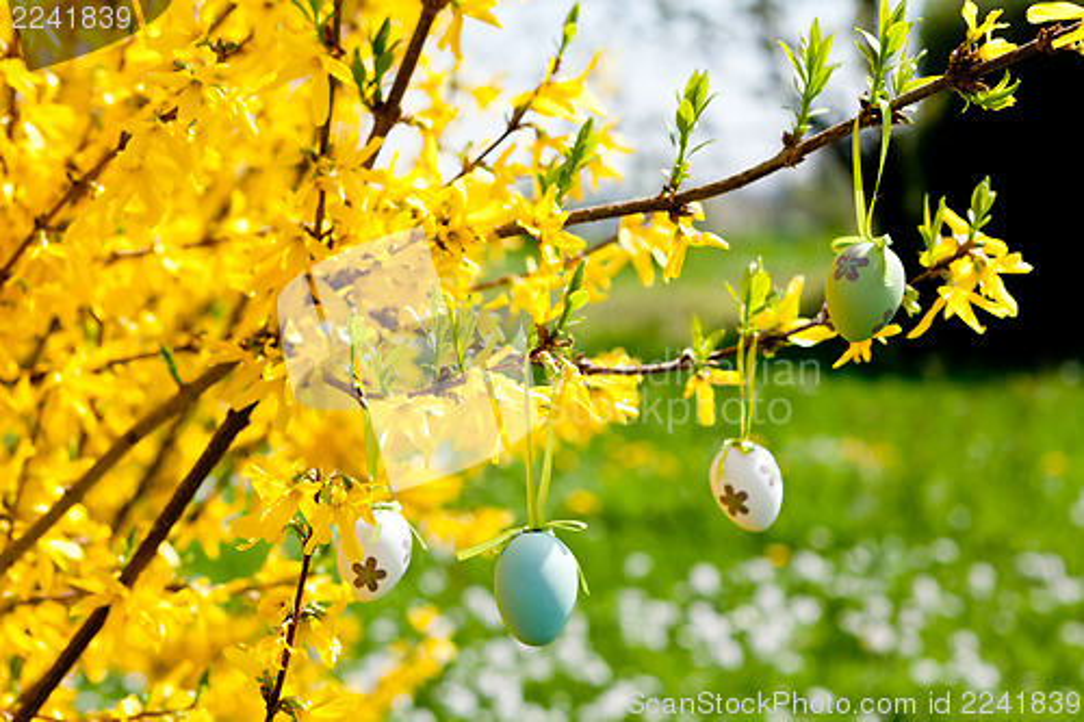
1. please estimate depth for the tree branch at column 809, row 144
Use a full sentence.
The distance from the camera to the tree branch at column 809, row 144 is 68cm.
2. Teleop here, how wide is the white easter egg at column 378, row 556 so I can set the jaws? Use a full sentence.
Measured across, the white easter egg at column 378, row 556 comes to 4cm.
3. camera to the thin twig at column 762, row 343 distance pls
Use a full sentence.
Relative to the camera, the thin twig at column 762, row 343 sits at a depth of 79cm.
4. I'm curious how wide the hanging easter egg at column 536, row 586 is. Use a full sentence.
The estimated width of the hanging easter egg at column 536, row 586 is 4cm.
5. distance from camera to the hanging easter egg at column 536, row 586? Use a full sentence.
From where the picture was taken, the hanging easter egg at column 536, row 586 is about 69cm away.
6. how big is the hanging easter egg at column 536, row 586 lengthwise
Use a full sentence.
Based on the photo, the length of the hanging easter egg at column 536, row 586 is estimated at 5cm.
